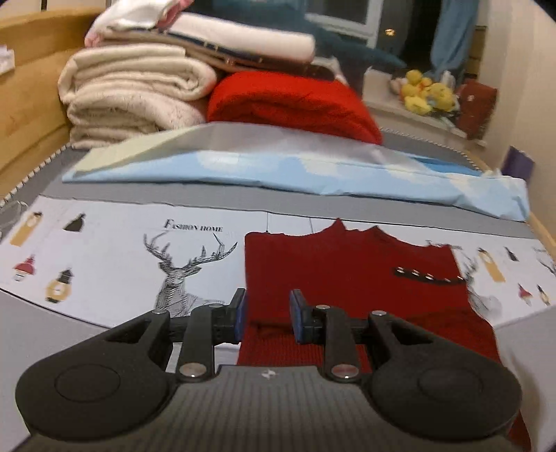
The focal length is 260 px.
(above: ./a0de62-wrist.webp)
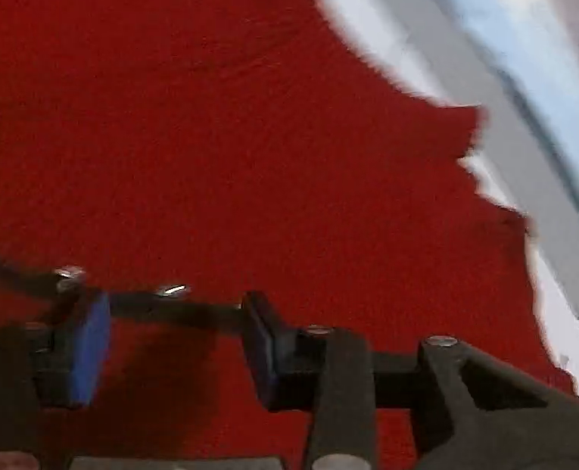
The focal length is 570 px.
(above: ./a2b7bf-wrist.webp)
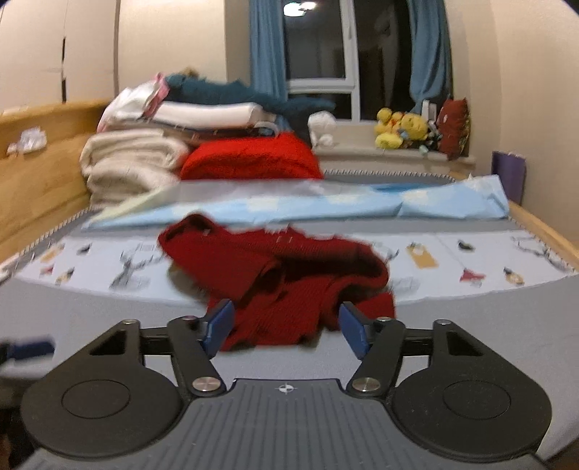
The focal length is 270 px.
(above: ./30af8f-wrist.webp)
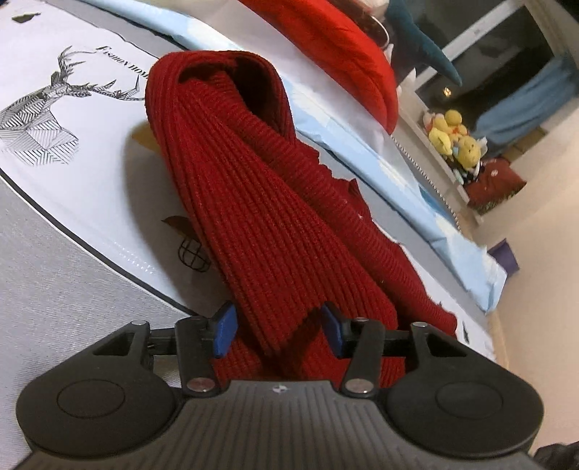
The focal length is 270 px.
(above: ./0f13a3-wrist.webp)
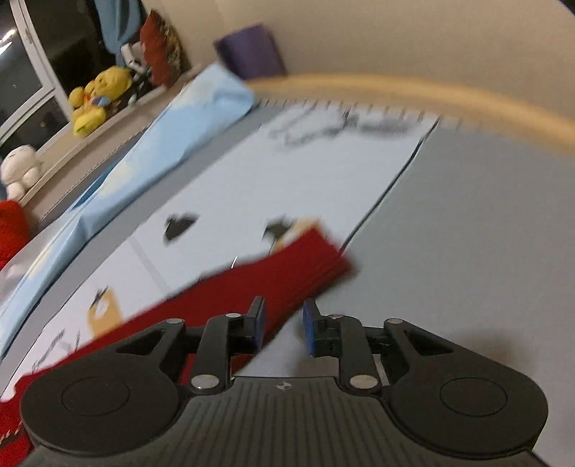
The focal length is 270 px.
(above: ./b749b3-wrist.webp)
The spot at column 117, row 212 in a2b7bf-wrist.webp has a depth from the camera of 16.7 cm.
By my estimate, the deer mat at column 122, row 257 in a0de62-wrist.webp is 44.1 cm from the camera.
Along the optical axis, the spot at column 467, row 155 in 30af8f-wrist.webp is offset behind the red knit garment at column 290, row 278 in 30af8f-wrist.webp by 77.6 cm.
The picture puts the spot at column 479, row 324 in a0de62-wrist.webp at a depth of 36.0 cm.
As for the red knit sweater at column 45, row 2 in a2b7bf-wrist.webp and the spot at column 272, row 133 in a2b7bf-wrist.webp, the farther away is the spot at column 272, row 133 in a2b7bf-wrist.webp.
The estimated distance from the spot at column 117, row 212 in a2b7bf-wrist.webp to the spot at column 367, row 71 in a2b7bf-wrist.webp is 15.2 cm.
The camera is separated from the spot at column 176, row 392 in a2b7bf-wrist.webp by 16.8 cm.
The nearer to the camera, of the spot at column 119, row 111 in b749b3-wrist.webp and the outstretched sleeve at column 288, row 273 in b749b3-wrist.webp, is the outstretched sleeve at column 288, row 273 in b749b3-wrist.webp.
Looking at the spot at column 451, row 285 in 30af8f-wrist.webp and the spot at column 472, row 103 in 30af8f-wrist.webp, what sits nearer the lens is the spot at column 451, row 285 in 30af8f-wrist.webp.
